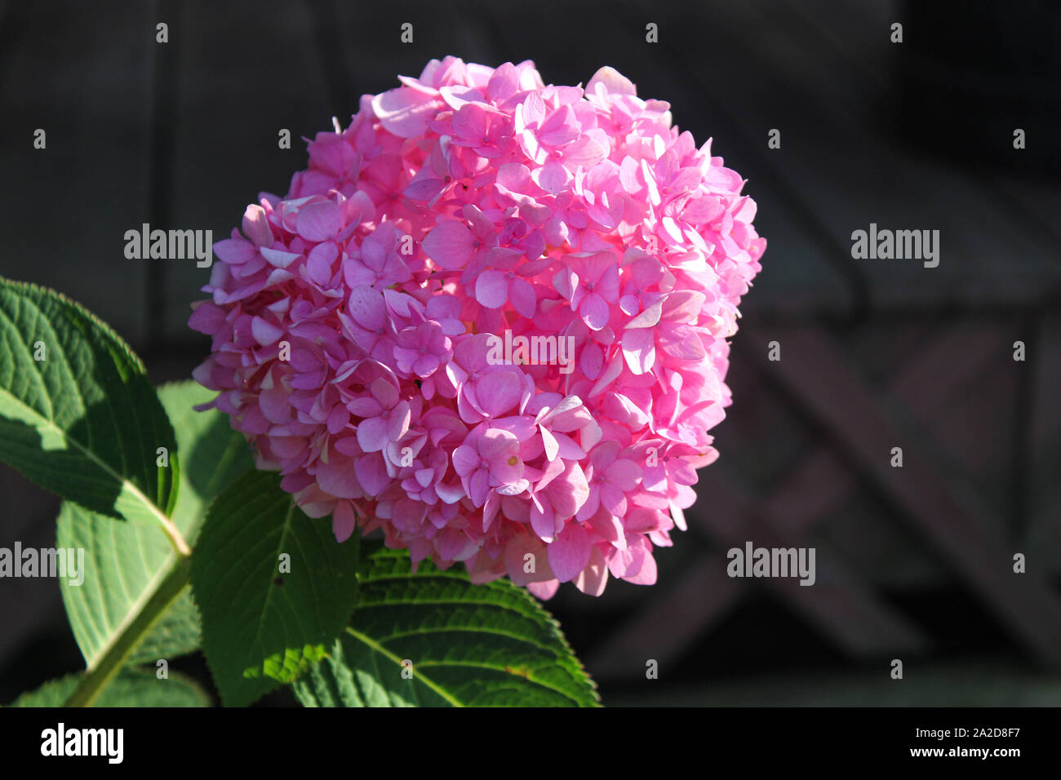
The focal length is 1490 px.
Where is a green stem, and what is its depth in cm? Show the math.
Location: (131, 635)
Edge pixels: (74, 706), (190, 560)
Apparent size = √((190 − 74)² + (706 − 560)²) = 186 px
True size ≈ 6.0 cm
Depth = focal length × true size ÷ apparent size = 1490 × 6.0 ÷ 186 = 48.1 cm
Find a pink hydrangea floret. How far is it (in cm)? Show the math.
Location: (457, 303)
Edge pixels: (202, 384), (759, 265)
Apparent size = √((759 − 202)² + (384 − 265)²) = 570 px
True size ≈ 16.3 cm
Depth = focal length × true size ÷ apparent size = 1490 × 16.3 ÷ 570 = 42.6 cm
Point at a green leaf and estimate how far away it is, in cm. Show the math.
Location: (446, 645)
Edge pixels: (339, 639), (577, 660)
Apparent size = √((577 − 339)² + (660 − 639)²) = 239 px
True size ≈ 7.6 cm
Depth = focal length × true size ÷ apparent size = 1490 × 7.6 ÷ 239 = 47.4 cm
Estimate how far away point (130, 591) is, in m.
0.532
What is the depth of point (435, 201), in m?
0.434
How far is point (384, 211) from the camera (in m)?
0.451
